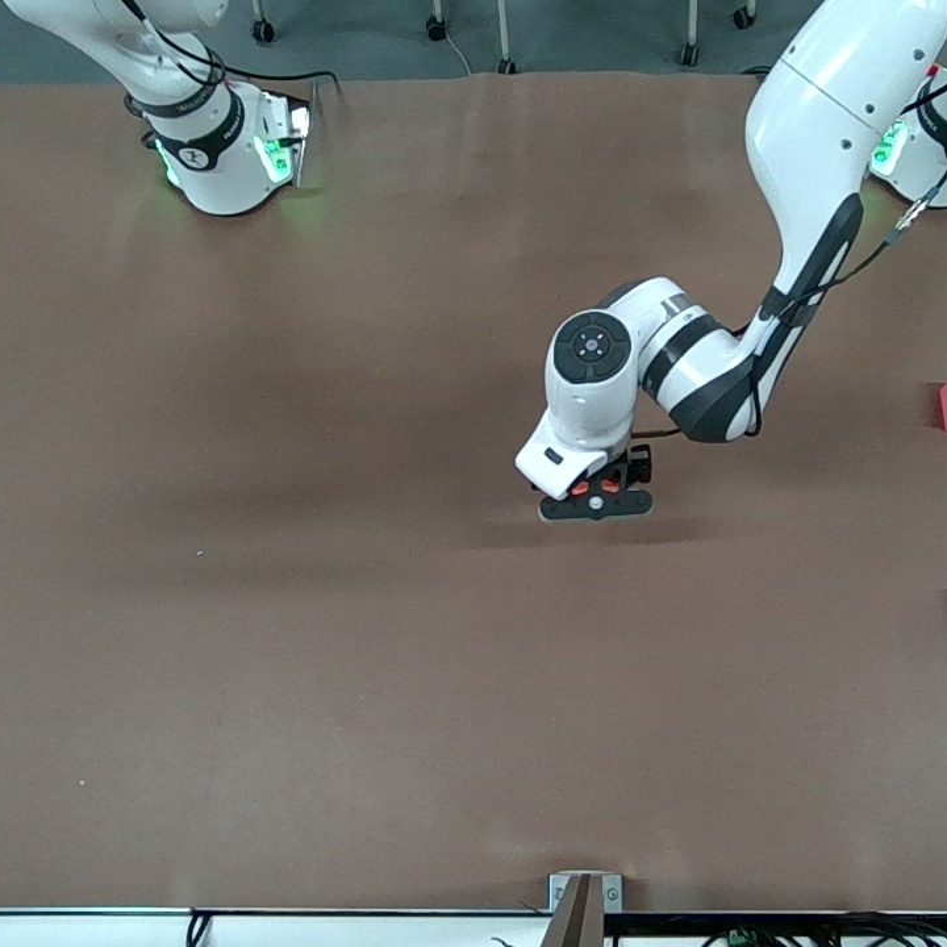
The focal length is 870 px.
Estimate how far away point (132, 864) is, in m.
0.982
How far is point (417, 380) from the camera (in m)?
1.194
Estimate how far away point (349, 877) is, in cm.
97.3
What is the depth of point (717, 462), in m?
1.145
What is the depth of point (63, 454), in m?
1.161
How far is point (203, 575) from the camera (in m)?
1.102
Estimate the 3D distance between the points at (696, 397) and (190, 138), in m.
0.814
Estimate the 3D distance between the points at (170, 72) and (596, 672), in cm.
90.2
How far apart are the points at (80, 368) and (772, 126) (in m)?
0.995
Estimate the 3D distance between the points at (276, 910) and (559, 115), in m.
1.145
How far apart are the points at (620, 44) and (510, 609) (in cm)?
195.6
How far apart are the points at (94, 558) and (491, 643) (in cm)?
52.4
